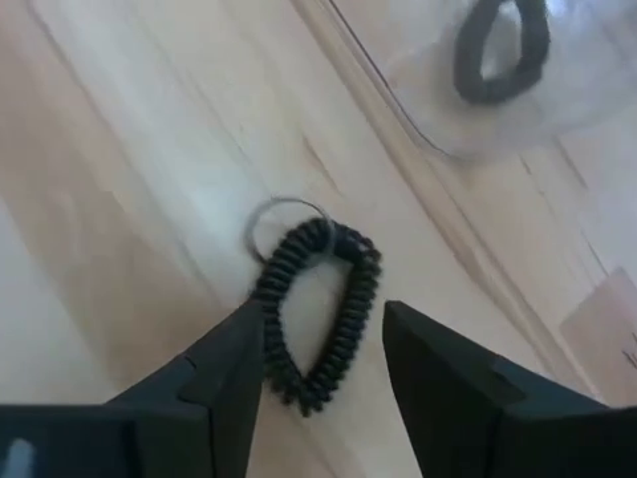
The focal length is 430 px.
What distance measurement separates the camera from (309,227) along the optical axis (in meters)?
0.130

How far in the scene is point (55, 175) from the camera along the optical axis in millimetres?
111

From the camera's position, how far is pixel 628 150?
0.186 metres

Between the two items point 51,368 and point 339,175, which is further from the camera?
point 339,175

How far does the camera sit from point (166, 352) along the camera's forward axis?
112 mm

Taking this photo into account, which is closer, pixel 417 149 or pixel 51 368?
pixel 51 368

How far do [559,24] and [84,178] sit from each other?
0.195m

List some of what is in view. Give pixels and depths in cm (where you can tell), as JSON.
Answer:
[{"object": "black keychain", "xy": [319, 315], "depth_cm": 12.8}, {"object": "clear bin", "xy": [547, 80]}]

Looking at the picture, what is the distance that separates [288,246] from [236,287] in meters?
0.019

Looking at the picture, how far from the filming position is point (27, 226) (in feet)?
0.349

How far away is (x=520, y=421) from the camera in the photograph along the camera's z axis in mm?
56

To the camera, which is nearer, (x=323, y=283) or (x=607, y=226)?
(x=323, y=283)

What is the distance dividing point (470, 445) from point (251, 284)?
0.072 metres

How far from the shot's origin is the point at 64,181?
4.40 inches

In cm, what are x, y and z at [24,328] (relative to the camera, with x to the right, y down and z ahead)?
(-7.4, 2.2, 10.1)

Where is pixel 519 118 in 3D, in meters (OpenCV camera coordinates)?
(0.076, -0.046, 0.171)

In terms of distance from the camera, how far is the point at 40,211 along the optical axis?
0.355 feet
